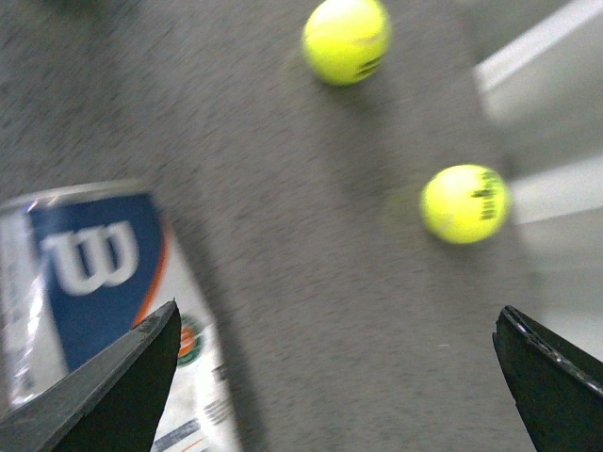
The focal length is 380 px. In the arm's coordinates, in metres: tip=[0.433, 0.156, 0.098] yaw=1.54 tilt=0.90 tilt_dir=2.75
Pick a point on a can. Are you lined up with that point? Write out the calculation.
Can: pixel (92, 261)
Spot straight below the gripper: (208, 331)
Error right in the image ≈ -0.069 m
Error up in the image ≈ 0.031 m
Image right, in the arm's axes = (cos(yaw), sin(yaw)) = (cos(1.54), sin(1.54)) = (0.031, 1.000)
Image up, in the arm's axes = (-sin(yaw), cos(yaw)) = (-1.000, 0.031)
Move = error right × image right + error up × image up = -0.069 × (0.031, 1.000) + 0.031 × (-1.000, 0.031) = (-0.033, -0.068) m
Target = tip + move = (0.433, 0.156) + (-0.033, -0.068) = (0.400, 0.088) m
Length of the move = √((-0.033)² + (-0.068)²) = 0.076 m
Lined up (within 0.02 m)? 0.076 ≥ 0.02, so no
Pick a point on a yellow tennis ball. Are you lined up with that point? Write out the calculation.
Yellow tennis ball: pixel (465, 200)
Spot straight below the gripper: (208, 331)
Error right in the image ≈ 0.193 m
Error up in the image ≈ 0.110 m
Image right, in the arm's axes = (cos(yaw), sin(yaw)) = (cos(1.54), sin(1.54)) = (0.031, 1.000)
Image up, in the arm's axes = (-sin(yaw), cos(yaw)) = (-1.000, 0.031)
Move = error right × image right + error up × image up = 0.193 × (0.031, 1.000) + 0.110 × (-1.000, 0.031) = (-0.104, 0.196) m
Target = tip + move = (0.433, 0.156) + (-0.104, 0.196) = (0.329, 0.352) m
Length of the move = √((-0.104)² + 0.196²) = 0.222 m
Lined up (within 0.02 m)? 0.222 ≥ 0.02, so no
